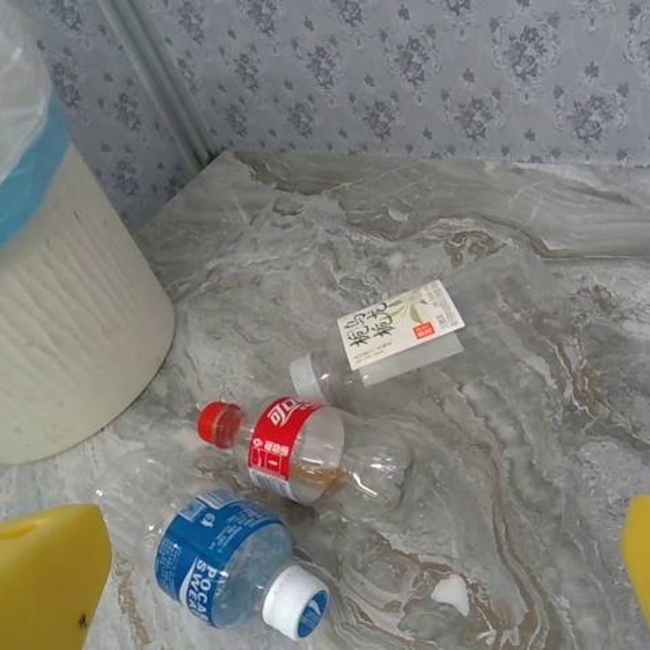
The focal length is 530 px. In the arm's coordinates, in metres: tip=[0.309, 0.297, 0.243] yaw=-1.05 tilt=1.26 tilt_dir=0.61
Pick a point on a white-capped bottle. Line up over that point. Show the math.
White-capped bottle: pixel (209, 545)
Where the gripper would land: below the picture
Error right in the picture ≈ -0.127 m
Error up in the picture ≈ 0.078 m
Picture right, in the arm's axes = (cos(yaw), sin(yaw)) = (cos(-1.05), sin(-1.05)) = (0.498, -0.867)
Picture up, in the arm's axes = (-sin(yaw), cos(yaw)) = (0.867, 0.498)
Move = error right * picture right + error up * picture up = -0.127 * (0.498, -0.867) + 0.078 * (0.867, 0.498) = (0.004, 0.149) m
New position = tip + move = (0.309, 0.297) + (0.004, 0.149) = (0.313, 0.446) m
Length of the move = sqrt(0.004^2 + 0.149^2) = 0.149 m
Lined up to begin with (within 0.02 m)? 0.149 >= 0.02, so no
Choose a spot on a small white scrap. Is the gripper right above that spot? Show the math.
Small white scrap: pixel (452, 592)
Where the gripper would land: below the picture
Error right in the picture ≈ -0.013 m
Error up in the picture ≈ 0.064 m
Picture right, in the arm's axes = (cos(yaw), sin(yaw)) = (cos(-1.05), sin(-1.05)) = (0.498, -0.867)
Picture up, in the arm's axes = (-sin(yaw), cos(yaw)) = (0.867, 0.498)
Move = error right * picture right + error up * picture up = -0.013 * (0.498, -0.867) + 0.064 * (0.867, 0.498) = (0.049, 0.043) m
New position = tip + move = (0.309, 0.297) + (0.049, 0.043) = (0.358, 0.340) m
Length of the move = sqrt(0.049^2 + 0.043^2) = 0.065 m
Lined up (within 0.02 m)? 0.065 >= 0.02, so no
